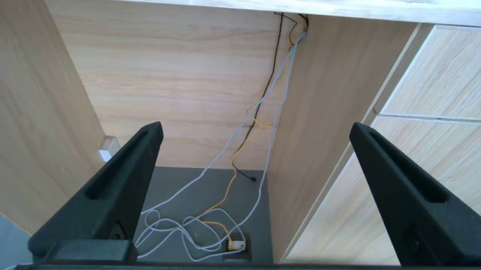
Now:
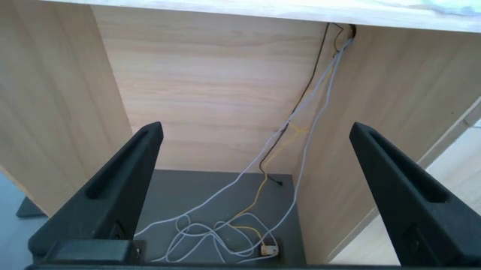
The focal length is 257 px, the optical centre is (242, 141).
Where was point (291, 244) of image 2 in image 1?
[260, 239]
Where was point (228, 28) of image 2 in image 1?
[183, 23]
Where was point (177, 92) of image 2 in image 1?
[142, 87]
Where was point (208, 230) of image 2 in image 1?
[176, 225]
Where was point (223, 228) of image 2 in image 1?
[192, 223]
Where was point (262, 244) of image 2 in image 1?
[229, 239]
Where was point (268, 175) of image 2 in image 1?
[240, 171]
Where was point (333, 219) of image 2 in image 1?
[290, 213]
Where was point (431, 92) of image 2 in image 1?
[352, 82]
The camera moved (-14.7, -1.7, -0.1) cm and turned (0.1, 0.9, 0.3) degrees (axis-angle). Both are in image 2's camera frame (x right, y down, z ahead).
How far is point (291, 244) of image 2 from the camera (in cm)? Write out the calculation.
In image 1: (260, 239)
Lens distortion: small
Without the rotation = (260, 239) rotated by (-0.1, -0.9, -0.3) degrees = (256, 239)
Disparity in x = 256 − 291 = -35 px
Pixels from centre = 256 − 242 = 14 px
Depth = (focal length × move right − pixels from centre × move ahead) ÷ disparity = (257 × (-14.7) − 14 × (-0.1)) ÷ (-35) = (-3777.9 − (-1.4)) ÷ (-35) = -3776.5 ÷ (-35) = 107.9 cm
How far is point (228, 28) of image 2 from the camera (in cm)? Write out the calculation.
In image 1: (183, 23)
Lens distortion: small
Without the rotation = (183, 23) rotated by (-0.1, -0.9, -0.3) degrees = (178, 23)
Disparity in x = 178 − 228 = -50 px
Pixels from centre = 178 − 242 = -64 px
Depth = (focal length × move right − pixels from centre × move ahead) ÷ disparity = (257 × (-14.7) − (-64) × (-0.1)) ÷ (-50) = (-3777.9 − 6.4) ÷ (-50) = -3784.3 ÷ (-50) = 75.7 cm
